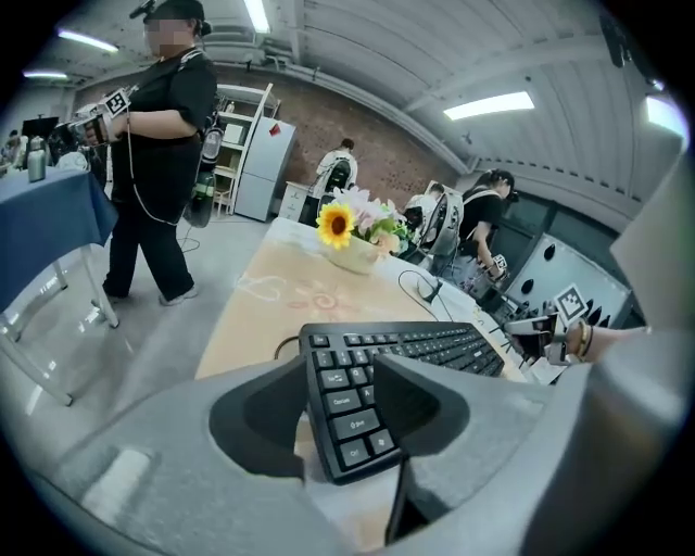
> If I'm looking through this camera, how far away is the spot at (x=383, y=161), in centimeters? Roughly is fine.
About 273 cm.
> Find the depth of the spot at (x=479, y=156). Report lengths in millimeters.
About 2346 mm.
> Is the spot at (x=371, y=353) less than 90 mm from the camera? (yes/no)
No.
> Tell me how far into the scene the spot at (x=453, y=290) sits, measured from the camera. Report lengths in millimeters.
About 405 mm.
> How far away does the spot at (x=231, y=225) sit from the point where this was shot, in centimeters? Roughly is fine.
About 198 cm.
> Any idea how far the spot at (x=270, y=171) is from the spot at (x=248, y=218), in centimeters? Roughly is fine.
About 84 cm.
